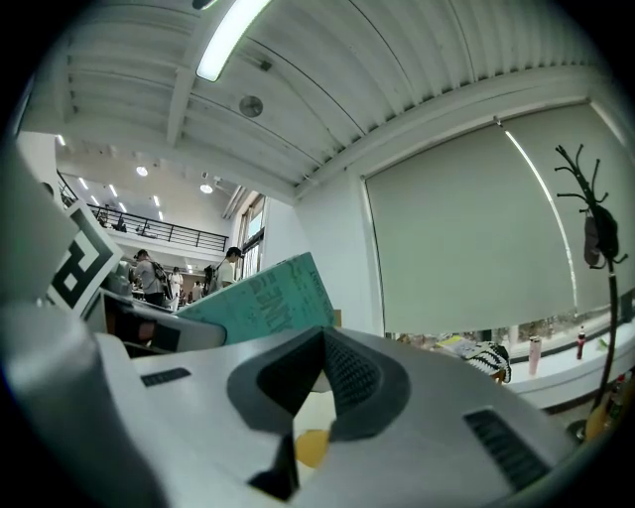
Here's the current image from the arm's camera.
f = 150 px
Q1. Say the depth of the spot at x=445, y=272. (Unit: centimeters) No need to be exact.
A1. 105 cm

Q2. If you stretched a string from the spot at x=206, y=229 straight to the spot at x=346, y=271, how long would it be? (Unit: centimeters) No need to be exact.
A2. 704 cm

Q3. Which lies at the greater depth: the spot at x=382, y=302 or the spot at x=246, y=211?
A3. The spot at x=246, y=211

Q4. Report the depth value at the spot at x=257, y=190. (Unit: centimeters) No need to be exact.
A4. 211 cm

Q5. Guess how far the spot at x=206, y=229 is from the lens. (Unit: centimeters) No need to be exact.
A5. 583 cm

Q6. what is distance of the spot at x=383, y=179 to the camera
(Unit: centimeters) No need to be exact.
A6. 162 cm

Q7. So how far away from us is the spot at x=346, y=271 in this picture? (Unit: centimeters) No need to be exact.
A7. 156 cm

